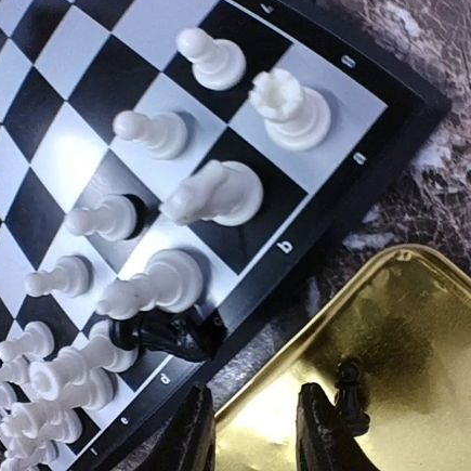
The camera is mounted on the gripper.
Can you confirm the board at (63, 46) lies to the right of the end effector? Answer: Nope
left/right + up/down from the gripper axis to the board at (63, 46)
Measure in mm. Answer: Left: 79 millimetres / up: 93 millimetres
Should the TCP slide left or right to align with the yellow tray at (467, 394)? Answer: Right
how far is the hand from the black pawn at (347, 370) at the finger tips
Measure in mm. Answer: 34 millimetres
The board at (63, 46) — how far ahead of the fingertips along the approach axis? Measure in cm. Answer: 8 centimetres
